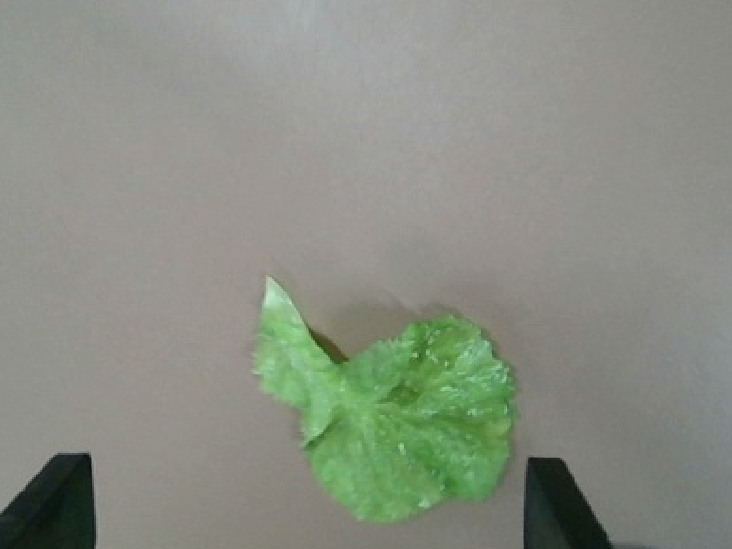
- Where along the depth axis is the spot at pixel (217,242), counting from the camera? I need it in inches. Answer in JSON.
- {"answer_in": 17.0}
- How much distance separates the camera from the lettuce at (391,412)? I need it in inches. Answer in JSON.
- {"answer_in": 16.7}
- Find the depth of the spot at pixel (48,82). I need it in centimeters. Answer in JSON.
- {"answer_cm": 43.3}
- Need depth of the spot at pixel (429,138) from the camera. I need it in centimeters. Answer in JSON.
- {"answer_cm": 40.5}
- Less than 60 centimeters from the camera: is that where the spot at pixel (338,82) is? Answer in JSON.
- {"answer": true}
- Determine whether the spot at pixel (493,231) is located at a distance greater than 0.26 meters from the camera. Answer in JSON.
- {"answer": true}
